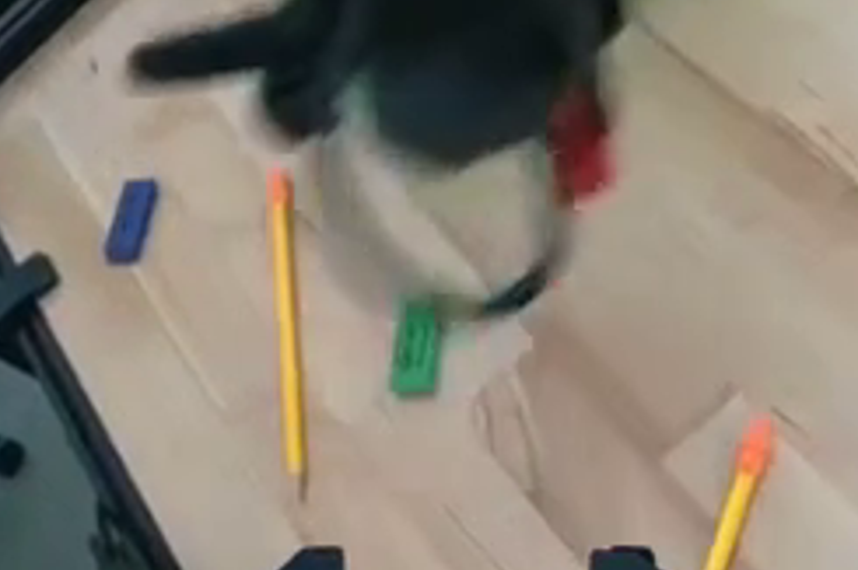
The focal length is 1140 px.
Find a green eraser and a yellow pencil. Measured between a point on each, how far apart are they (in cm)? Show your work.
Green eraser: pixel (421, 319), depth ≈ 52.6 cm
Yellow pencil: pixel (281, 180), depth ≈ 59.7 cm
Offset in the image plane ≈ 10.5 cm
Depth offset = 59.7 − 52.6 = 7.1 cm
Straight-line distance = √(offset in the image plane² + depth offset²) = √(10.5² + 7.1²) = 12.7 cm
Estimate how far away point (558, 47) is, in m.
0.311
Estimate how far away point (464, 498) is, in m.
0.489
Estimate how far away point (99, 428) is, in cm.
59.6
